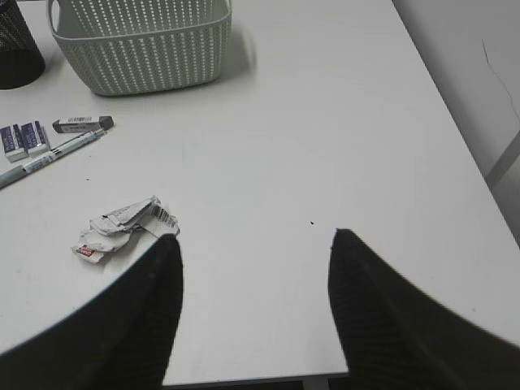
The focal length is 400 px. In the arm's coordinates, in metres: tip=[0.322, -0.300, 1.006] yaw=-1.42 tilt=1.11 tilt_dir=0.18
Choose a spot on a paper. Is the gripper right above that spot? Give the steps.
Paper: at (110, 231)
Spot straight below the gripper: below the picture
Error right in the picture: about -0.138 m
Error up in the picture: about 0.135 m
Picture right, in the arm's axes = (cos(yaw), sin(yaw)) = (cos(-1.42), sin(-1.42)) = (0.150, -0.989)
Picture up, in the arm's axes = (-sin(yaw), cos(yaw)) = (0.989, 0.150)
Move = error right * picture right + error up * picture up = -0.138 * (0.150, -0.989) + 0.135 * (0.989, 0.150) = (0.113, 0.157) m
New position = tip + move = (0.322, -0.300) + (0.113, 0.157) = (0.435, -0.143) m
Distance to move = sqrt(0.113^2 + 0.157^2) = 0.193 m
Lined up (within 0.02 m)? 0.193 >= 0.02, so no
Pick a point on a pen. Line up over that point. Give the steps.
Pen: at (19, 172)
Spot straight below the gripper: below the picture
Error right in the picture: about -0.253 m
Error up in the picture: about 0.216 m
Picture right, in the arm's axes = (cos(yaw), sin(yaw)) = (cos(-1.42), sin(-1.42)) = (0.150, -0.989)
Picture up, in the arm's axes = (-sin(yaw), cos(yaw)) = (0.989, 0.150)
Move = error right * picture right + error up * picture up = -0.253 * (0.150, -0.989) + 0.216 * (0.989, 0.150) = (0.176, 0.283) m
New position = tip + move = (0.322, -0.300) + (0.176, 0.283) = (0.498, -0.017) m
Distance to move = sqrt(0.176^2 + 0.283^2) = 0.333 m
Already lined up (within 0.02 m)? 0.333 >= 0.02, so no
